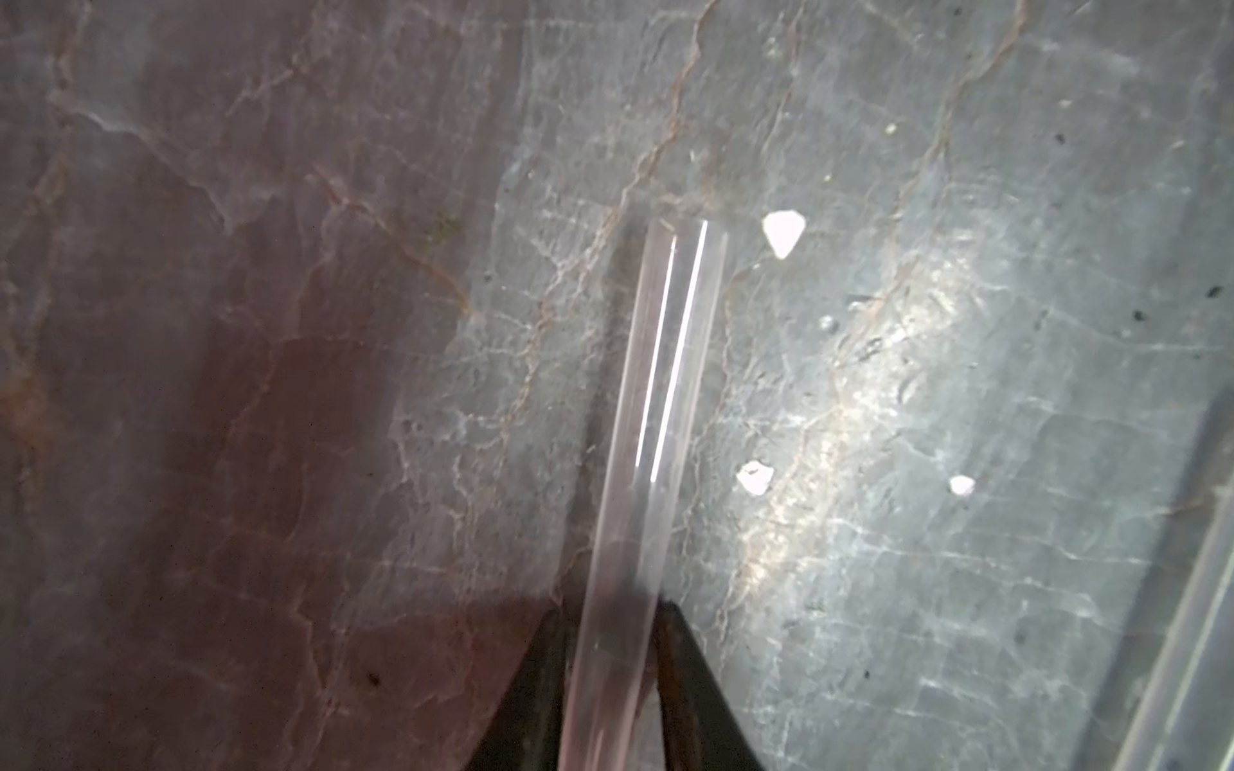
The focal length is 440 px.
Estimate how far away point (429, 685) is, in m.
0.100
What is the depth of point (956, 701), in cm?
9.8
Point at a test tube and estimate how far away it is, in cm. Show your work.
Pixel: (688, 245)
Edge pixels: (604, 490), (675, 502)
Apparent size = sqrt((675 - 604)^2 + (502 - 490)^2) = 72 px
Physical size: about 1.6 cm
Distance = focal length * physical size / apparent size = 440 * 1.6 / 72 = 9.8 cm
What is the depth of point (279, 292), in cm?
9.3
